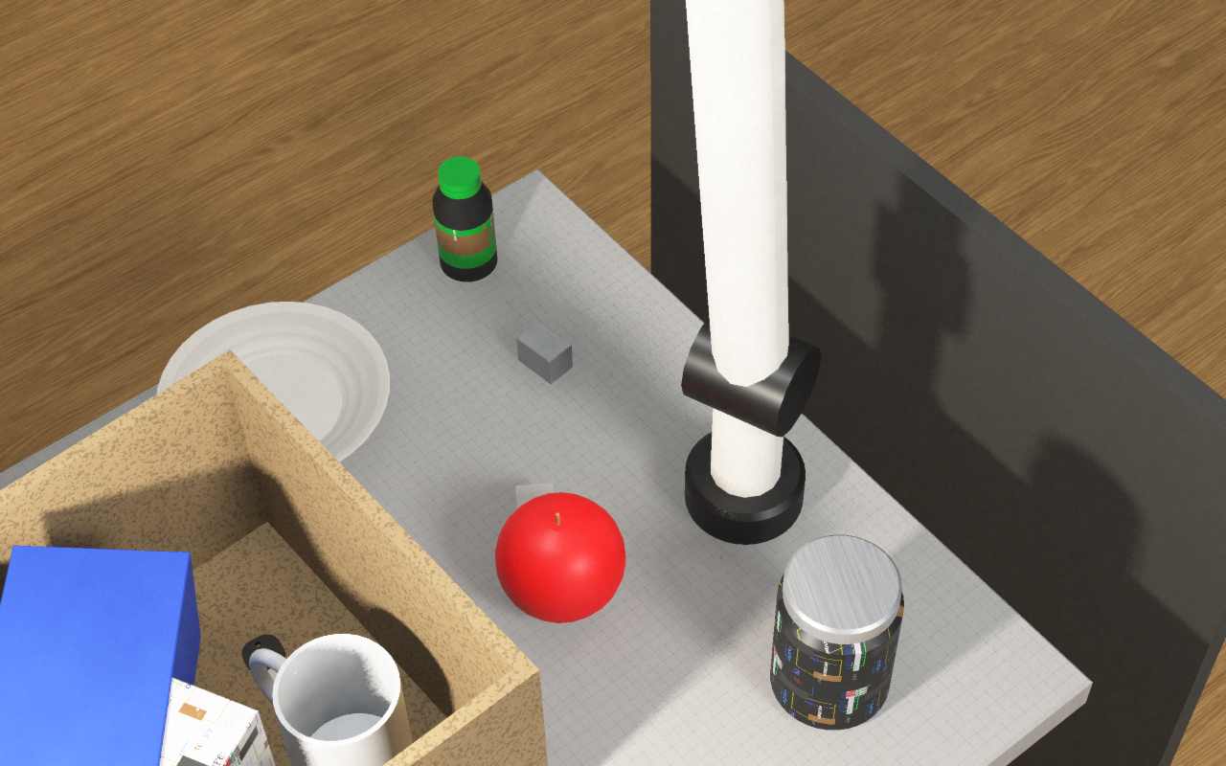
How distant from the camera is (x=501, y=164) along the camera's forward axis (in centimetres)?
242.8

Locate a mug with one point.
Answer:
(336, 701)

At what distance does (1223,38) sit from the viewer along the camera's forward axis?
2.546 m

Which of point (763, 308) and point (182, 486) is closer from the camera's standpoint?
point (763, 308)

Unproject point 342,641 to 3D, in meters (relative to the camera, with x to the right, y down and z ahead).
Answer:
(-0.160, 0.153, 1.178)

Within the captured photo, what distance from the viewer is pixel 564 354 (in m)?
1.406

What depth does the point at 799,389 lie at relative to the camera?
4.039 feet

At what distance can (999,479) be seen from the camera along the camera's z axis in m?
1.469

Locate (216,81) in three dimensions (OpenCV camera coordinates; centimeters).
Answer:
(-50.4, -38.3, 252.7)

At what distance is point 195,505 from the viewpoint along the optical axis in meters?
1.278

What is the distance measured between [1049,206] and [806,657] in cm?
131.2

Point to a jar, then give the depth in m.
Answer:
(836, 632), 1.151 m

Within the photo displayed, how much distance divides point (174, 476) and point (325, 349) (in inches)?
8.38

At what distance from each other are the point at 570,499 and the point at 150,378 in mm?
1083

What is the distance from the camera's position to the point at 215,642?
1.285 m

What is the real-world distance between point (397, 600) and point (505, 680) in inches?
5.58

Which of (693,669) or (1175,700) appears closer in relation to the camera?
(693,669)

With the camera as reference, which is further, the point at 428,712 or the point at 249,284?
the point at 249,284

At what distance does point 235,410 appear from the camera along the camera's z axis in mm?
1245
